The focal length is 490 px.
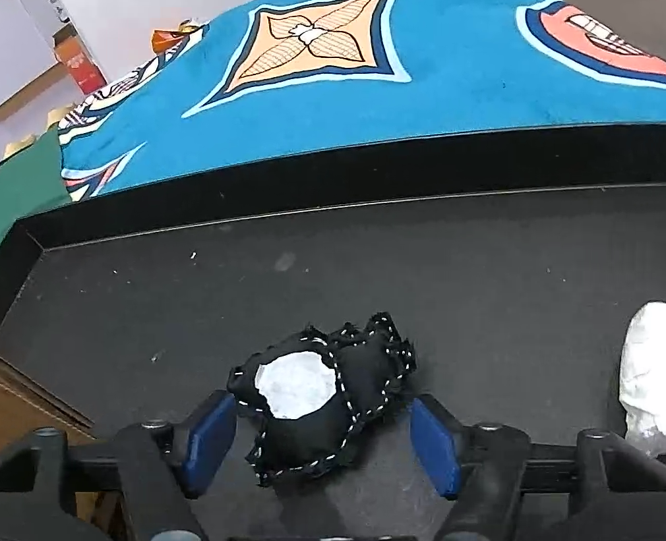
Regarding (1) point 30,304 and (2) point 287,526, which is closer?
(2) point 287,526

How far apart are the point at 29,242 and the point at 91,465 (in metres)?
0.296

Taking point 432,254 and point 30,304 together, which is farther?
point 30,304

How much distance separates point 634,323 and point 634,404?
0.027 meters

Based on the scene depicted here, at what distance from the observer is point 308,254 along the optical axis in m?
0.225

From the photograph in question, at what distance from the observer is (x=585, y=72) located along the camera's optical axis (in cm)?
24.5

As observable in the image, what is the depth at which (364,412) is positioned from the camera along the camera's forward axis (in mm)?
137

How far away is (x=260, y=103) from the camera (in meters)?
0.341

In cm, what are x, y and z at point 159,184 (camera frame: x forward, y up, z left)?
(25.1, 4.7, 9.3)

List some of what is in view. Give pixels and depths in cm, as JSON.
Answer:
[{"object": "blue patterned cloth", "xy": [374, 67], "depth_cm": 32.5}, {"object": "black tray", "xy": [440, 258], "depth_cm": 19.9}]

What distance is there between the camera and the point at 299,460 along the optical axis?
0.132m

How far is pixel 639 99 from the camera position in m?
0.219

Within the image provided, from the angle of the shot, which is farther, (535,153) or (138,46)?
(138,46)

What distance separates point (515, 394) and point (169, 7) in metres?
1.474

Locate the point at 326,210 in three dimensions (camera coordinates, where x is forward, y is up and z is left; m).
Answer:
(0.237, 0.029, 0.003)

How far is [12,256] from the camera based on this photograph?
298mm

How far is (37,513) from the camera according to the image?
0.179 ft

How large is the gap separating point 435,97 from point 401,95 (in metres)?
0.023
